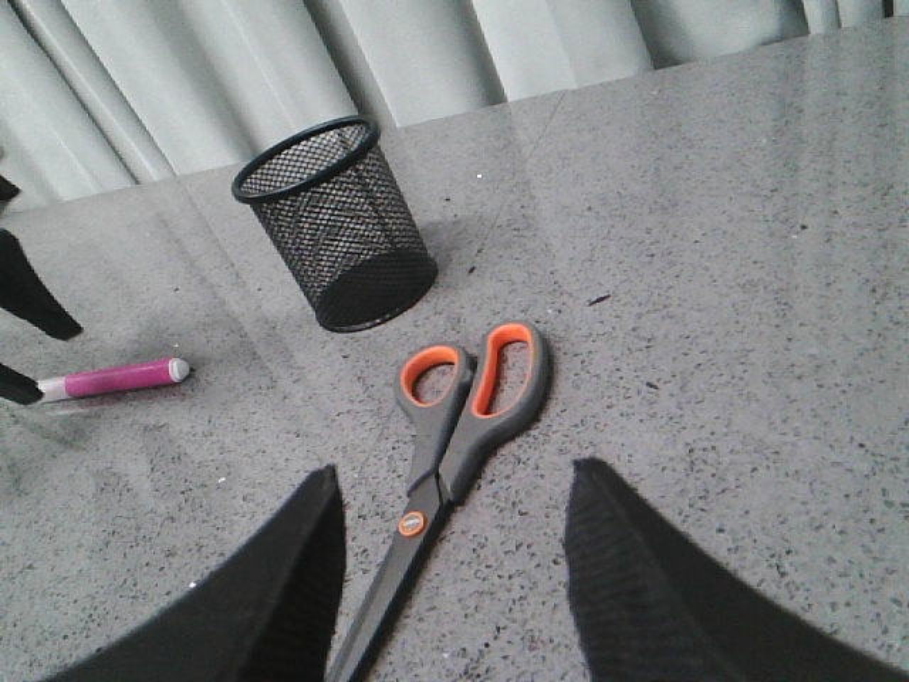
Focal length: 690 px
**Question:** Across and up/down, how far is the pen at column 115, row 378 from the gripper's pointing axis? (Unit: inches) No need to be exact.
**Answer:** 8 inches left, then 5 inches down

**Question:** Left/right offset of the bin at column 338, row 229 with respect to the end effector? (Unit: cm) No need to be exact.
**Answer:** 6 centimeters left

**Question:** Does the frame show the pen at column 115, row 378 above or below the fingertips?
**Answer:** above

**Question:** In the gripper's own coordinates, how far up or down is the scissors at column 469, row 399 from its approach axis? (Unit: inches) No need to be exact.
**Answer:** 3 inches down

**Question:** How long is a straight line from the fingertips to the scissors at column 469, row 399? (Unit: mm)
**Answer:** around 195 millimeters

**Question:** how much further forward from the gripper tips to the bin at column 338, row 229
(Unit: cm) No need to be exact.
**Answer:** around 28 centimeters

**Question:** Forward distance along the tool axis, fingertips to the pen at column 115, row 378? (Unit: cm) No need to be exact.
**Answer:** around 31 centimeters

